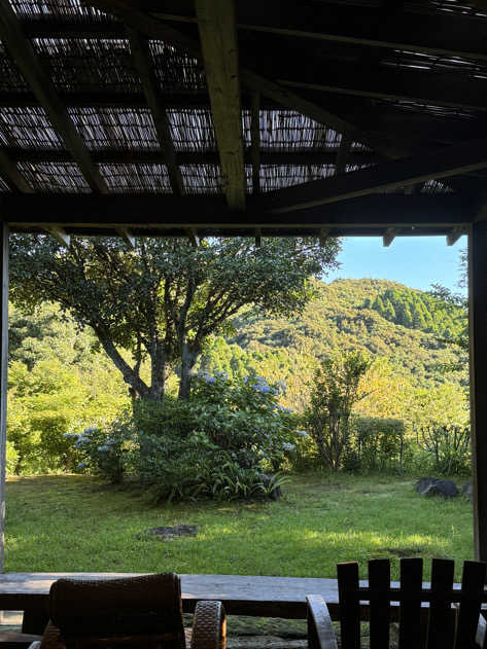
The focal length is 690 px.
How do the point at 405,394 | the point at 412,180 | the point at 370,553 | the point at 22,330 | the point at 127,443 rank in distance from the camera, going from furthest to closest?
the point at 22,330, the point at 405,394, the point at 127,443, the point at 370,553, the point at 412,180

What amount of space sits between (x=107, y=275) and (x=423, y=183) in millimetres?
7218

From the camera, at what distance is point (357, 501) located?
871 centimetres

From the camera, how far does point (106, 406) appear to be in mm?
12583

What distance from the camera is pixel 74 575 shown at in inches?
161

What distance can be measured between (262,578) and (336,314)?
18844mm

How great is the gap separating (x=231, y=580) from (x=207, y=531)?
363 cm

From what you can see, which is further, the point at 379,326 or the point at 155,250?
the point at 379,326

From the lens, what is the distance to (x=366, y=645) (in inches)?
158

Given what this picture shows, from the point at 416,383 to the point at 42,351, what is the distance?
389 inches

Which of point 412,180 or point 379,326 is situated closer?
point 412,180

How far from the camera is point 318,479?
402 inches

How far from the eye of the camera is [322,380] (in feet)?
37.0

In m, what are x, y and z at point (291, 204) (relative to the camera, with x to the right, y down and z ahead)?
(0.30, -0.73, 4.26)

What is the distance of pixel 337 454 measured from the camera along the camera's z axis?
10922mm

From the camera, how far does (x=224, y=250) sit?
1068cm

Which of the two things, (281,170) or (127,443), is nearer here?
(281,170)

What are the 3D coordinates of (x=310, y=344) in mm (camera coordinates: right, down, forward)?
(2029, 602, 20960)

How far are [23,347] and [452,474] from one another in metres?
9.72

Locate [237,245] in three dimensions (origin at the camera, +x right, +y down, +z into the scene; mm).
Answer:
(-93, -1222, 10815)

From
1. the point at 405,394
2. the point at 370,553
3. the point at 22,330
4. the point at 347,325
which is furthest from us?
the point at 347,325

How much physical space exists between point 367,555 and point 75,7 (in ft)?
17.6

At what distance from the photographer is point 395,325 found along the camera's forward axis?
22432mm
